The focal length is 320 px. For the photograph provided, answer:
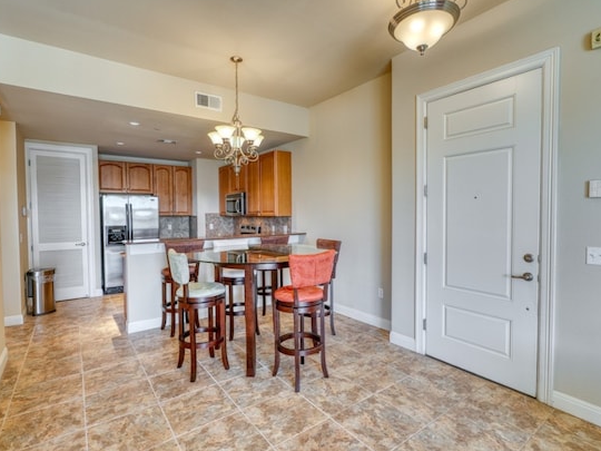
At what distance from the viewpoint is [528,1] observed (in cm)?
222

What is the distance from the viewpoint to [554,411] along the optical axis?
2.12 metres

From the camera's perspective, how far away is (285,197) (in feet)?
16.4

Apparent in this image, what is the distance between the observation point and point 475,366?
8.56 feet

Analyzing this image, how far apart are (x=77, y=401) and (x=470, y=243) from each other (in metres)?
3.23

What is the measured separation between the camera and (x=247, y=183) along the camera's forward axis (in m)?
5.57

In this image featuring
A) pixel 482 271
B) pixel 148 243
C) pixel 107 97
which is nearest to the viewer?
pixel 482 271

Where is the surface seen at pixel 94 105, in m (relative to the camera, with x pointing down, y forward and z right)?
(-1.20, 3.24, -2.07)

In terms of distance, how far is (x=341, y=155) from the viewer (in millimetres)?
4157

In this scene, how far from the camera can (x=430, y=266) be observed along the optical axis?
2.91 metres

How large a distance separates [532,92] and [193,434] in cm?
318

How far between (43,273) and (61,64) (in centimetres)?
293

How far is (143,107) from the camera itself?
335cm

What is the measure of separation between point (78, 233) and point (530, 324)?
19.7ft

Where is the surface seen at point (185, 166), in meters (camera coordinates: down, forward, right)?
(-1.22, 6.67, -2.38)

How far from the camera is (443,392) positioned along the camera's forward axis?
2381mm

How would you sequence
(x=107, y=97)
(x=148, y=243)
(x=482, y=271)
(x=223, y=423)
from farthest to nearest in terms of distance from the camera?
(x=148, y=243) > (x=107, y=97) > (x=482, y=271) > (x=223, y=423)

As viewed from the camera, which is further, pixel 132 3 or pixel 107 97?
pixel 107 97

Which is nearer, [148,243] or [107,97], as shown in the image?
[107,97]

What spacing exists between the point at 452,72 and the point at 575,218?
1.48 m

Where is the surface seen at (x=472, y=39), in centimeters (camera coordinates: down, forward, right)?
(-148, 254, 137)

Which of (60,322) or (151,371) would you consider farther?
(60,322)

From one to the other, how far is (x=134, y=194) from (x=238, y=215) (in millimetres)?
2031
